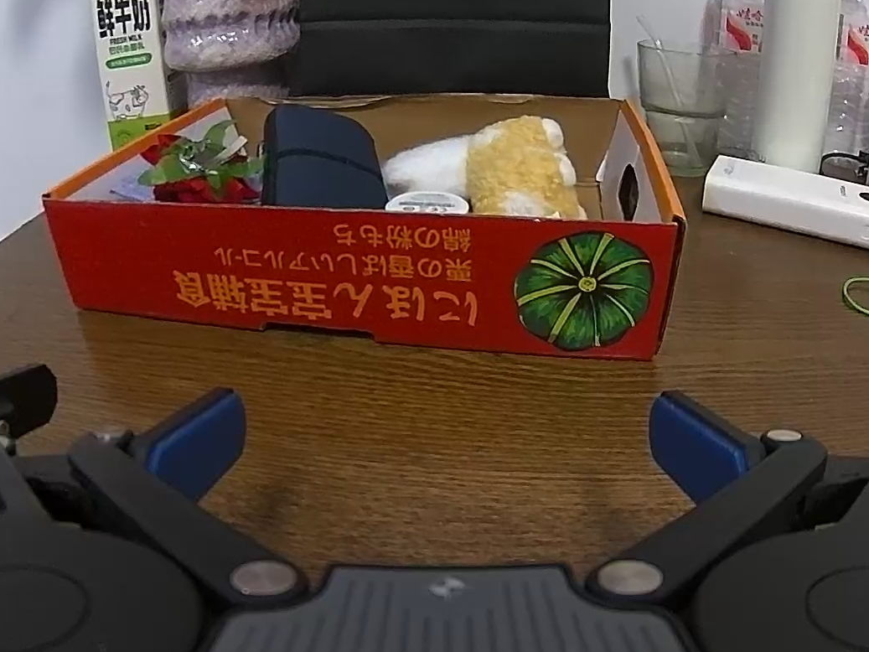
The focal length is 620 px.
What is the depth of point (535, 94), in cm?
48.7
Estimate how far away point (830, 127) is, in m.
0.52
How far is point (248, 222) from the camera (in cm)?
27.0
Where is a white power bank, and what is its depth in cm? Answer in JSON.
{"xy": [800, 203], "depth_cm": 38.6}
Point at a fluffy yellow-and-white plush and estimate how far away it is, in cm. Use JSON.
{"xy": [515, 167], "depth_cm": 30.9}
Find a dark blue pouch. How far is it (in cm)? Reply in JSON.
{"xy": [323, 158], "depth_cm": 33.2}
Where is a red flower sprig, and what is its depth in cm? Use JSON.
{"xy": [197, 171], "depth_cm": 28.3}
